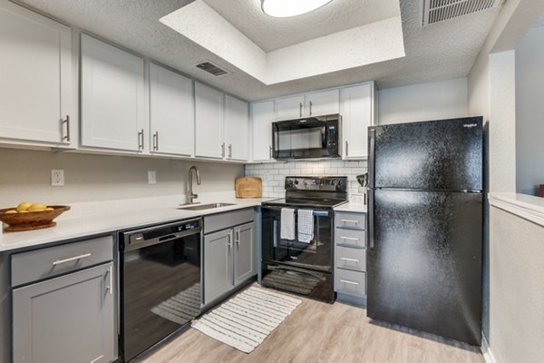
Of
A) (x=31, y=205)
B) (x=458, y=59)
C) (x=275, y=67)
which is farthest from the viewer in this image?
(x=275, y=67)

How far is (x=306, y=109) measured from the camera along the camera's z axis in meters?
3.04

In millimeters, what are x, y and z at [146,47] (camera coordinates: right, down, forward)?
(-980, -1043, 1994)

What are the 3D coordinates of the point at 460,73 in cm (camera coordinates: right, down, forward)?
(186, -107, 253)

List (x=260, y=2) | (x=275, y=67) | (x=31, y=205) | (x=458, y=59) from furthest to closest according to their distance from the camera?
(x=275, y=67)
(x=458, y=59)
(x=260, y=2)
(x=31, y=205)

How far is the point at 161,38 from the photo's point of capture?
1.88 meters

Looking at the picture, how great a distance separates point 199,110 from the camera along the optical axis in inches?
103

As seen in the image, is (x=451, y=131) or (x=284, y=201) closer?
(x=451, y=131)

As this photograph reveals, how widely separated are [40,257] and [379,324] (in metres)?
2.36

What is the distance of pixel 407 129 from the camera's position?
1.98 metres

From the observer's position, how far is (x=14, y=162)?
1631mm

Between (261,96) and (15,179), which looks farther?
(261,96)

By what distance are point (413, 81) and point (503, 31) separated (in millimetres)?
1272

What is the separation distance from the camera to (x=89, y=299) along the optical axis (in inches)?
56.9

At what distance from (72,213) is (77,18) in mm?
1326

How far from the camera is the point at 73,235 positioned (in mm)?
1354

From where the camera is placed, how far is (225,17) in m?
2.17

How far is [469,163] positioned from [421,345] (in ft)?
4.45

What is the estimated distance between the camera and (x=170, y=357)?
173cm

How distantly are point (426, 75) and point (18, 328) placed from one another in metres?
3.56

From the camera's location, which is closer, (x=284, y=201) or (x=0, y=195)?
(x=0, y=195)

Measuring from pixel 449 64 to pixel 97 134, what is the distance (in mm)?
2982

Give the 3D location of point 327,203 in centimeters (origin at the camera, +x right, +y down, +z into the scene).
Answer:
(58, 23, 264)
